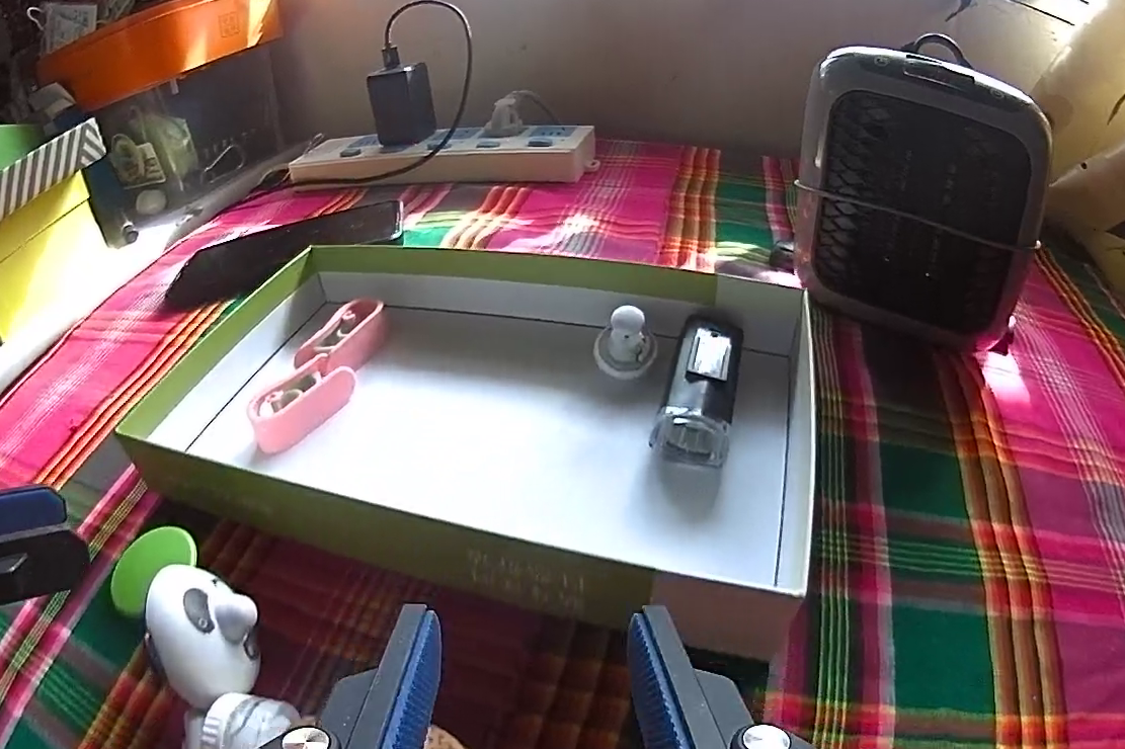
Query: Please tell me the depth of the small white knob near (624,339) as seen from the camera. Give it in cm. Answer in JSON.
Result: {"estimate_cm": 23.4}
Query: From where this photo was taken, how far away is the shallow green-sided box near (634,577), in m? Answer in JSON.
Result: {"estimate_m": 0.149}
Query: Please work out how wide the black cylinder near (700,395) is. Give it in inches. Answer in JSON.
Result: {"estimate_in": 0.9}
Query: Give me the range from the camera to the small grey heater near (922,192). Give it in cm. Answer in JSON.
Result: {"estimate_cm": 20.6}
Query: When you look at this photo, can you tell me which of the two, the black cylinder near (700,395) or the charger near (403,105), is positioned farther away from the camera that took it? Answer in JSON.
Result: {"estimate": "charger"}
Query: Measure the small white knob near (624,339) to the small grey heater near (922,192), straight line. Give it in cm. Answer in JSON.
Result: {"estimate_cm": 14.9}
